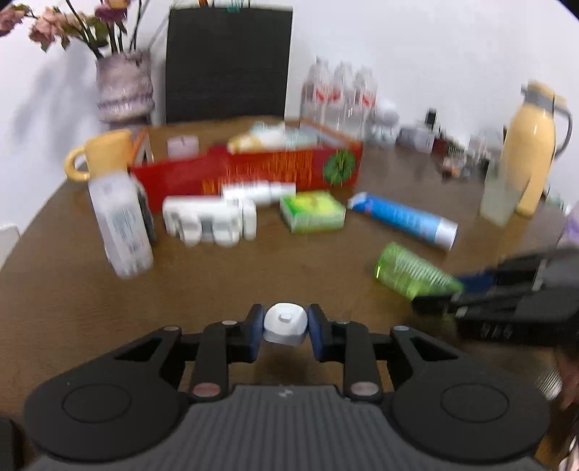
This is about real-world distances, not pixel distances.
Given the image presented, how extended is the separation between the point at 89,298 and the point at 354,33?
805 mm

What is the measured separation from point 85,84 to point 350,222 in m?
0.68

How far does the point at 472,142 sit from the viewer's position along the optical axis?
0.78 meters

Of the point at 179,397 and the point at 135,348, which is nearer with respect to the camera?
the point at 179,397

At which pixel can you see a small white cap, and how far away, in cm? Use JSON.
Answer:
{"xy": [283, 326], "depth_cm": 12.1}

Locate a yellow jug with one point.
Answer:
(531,145)

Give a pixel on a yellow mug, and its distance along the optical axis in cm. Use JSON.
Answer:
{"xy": [97, 153], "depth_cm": 35.2}

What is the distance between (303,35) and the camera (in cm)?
53.3

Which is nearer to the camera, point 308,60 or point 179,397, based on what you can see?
point 179,397

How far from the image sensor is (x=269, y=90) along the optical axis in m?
0.50

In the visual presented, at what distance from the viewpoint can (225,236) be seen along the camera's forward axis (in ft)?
0.90

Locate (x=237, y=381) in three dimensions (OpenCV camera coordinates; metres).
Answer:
(-0.033, 0.089, 0.159)

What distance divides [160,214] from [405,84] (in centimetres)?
80.3

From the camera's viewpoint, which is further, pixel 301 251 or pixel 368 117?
pixel 368 117

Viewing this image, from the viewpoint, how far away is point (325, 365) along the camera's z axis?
6.87 inches

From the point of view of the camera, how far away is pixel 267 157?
1.092 feet

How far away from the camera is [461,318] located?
141mm

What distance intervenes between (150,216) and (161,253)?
40 millimetres

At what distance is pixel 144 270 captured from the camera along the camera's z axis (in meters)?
0.23

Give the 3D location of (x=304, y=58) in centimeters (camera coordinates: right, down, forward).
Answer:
(4.4, -47.7, 57.6)

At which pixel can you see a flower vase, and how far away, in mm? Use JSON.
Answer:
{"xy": [123, 90], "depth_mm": 395}
